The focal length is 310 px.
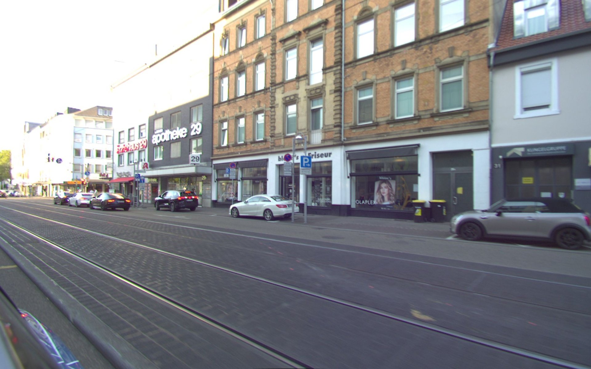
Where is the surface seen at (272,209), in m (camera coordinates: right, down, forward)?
(-1.01, 1.38, 16.53)

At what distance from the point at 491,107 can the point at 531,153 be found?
8.24ft

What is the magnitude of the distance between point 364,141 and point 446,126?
4209 millimetres

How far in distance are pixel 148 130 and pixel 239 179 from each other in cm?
1776

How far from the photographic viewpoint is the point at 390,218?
16.3 metres

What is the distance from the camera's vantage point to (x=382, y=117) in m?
16.8

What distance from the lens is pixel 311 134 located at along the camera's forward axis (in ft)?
65.8

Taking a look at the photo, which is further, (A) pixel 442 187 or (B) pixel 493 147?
(A) pixel 442 187

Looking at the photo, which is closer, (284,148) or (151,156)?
(284,148)

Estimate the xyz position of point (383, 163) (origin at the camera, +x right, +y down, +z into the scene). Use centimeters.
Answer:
(527, -113, 1743)

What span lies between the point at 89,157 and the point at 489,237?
78.0 m

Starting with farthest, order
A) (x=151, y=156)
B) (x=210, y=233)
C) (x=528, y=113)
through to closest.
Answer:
(x=151, y=156) > (x=528, y=113) > (x=210, y=233)

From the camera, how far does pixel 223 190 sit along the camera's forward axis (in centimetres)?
2819

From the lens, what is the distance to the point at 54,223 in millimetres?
13763

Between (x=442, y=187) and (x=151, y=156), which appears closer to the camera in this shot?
(x=442, y=187)

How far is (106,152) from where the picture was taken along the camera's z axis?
65.4 meters

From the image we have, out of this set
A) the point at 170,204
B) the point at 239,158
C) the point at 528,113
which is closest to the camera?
the point at 528,113

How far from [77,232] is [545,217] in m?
15.0

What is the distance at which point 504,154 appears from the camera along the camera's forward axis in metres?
13.0

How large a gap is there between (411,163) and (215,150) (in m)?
16.6

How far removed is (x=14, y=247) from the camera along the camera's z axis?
24.8 ft

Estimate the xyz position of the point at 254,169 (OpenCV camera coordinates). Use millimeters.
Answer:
(-2955, -1111, 24660)

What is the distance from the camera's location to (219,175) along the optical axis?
2751 cm
